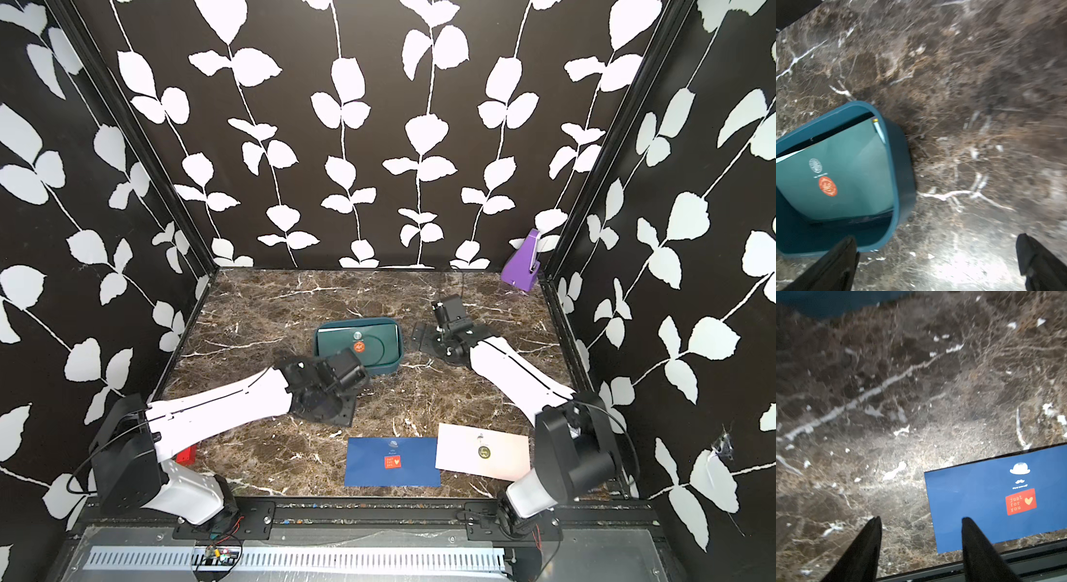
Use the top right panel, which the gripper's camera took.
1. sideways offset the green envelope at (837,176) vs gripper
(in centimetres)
left 13.3
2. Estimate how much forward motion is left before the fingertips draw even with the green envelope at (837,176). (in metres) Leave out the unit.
0.115
